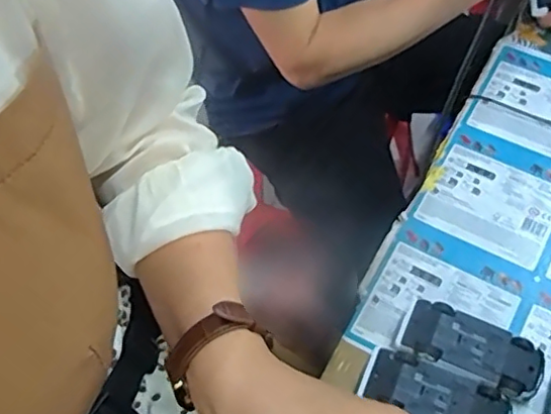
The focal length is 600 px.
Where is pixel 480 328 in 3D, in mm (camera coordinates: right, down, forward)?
(184, 109, 521)

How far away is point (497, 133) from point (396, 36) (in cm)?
15.9

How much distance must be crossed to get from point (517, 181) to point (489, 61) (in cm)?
18.1

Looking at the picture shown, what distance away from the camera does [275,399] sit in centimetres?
25.4

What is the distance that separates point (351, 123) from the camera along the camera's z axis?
1.048 metres

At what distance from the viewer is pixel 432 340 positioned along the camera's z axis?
517 millimetres

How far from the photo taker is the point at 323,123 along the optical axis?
1.008m

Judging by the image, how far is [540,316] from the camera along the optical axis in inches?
21.57

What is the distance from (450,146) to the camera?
0.661 meters

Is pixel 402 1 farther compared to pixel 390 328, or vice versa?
pixel 402 1

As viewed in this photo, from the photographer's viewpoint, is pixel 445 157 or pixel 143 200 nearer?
pixel 143 200

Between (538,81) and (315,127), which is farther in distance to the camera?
(315,127)

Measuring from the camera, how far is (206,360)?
27.2 cm

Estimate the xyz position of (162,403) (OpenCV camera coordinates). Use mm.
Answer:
(-65, 114, 355)

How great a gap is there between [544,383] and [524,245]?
14.1 cm

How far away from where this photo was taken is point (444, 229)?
2.006 feet

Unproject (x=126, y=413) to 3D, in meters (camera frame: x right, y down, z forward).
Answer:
(-0.079, 0.111, 0.330)

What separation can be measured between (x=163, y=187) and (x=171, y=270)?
0.155 ft

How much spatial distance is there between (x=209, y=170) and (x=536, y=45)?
0.543m

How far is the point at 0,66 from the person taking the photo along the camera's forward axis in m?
0.192

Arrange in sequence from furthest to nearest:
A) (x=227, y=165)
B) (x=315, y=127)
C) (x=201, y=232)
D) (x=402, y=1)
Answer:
(x=315, y=127)
(x=402, y=1)
(x=227, y=165)
(x=201, y=232)

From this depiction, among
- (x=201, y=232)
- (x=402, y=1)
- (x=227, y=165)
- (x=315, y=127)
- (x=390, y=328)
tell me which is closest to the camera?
(x=201, y=232)
